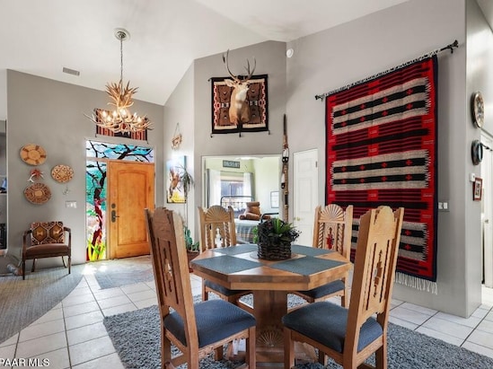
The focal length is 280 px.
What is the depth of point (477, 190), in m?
2.986
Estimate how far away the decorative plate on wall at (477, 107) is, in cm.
294.6
